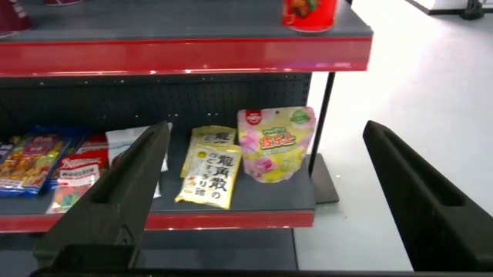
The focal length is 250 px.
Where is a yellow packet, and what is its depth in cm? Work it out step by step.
Position in the image: (208, 185)
Edge pixels: (189, 169), (234, 180)
Apparent span = √((234 − 189)² + (180 − 169)²) = 46 px
True span ≈ 12.2 cm
Depth = focal length × true span ÷ apparent span = 250 × 12.2 ÷ 46 = 66.3 cm
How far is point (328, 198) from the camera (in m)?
1.167
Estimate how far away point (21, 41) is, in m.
0.304
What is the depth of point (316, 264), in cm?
100.5
